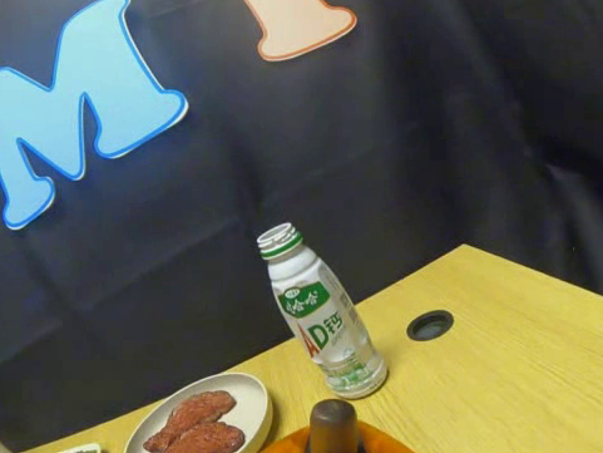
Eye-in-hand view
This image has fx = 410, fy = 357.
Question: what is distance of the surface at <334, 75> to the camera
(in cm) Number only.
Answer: 58.5

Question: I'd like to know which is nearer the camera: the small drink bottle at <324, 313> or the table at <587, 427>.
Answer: table

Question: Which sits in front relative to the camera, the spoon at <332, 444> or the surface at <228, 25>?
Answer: spoon at <332, 444>

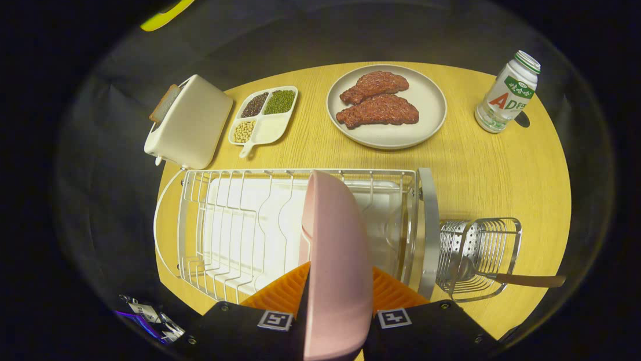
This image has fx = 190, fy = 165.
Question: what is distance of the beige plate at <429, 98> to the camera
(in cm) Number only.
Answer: 26.1

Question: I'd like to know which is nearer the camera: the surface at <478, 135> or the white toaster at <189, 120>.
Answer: surface at <478, 135>

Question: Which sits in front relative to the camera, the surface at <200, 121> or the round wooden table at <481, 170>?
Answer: round wooden table at <481, 170>

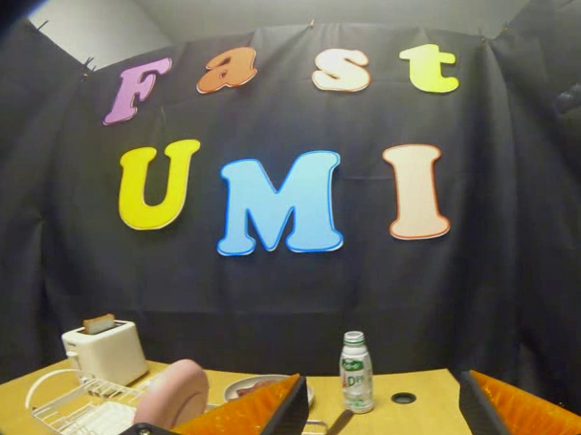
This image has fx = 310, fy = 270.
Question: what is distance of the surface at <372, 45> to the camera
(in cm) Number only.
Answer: 96.4

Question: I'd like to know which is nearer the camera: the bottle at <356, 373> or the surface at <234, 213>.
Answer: bottle at <356, 373>

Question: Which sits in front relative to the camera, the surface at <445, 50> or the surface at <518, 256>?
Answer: surface at <518, 256>

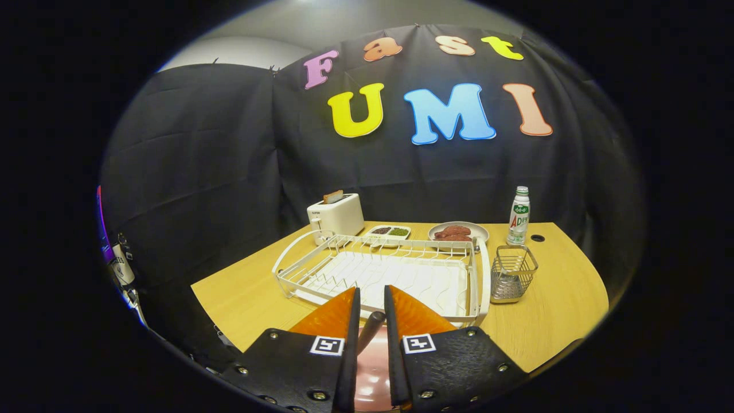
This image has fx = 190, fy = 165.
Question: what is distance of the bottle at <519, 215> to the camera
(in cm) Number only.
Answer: 40.7

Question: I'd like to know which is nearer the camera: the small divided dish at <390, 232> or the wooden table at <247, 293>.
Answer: wooden table

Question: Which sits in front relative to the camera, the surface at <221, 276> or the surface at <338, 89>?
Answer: surface at <221, 276>

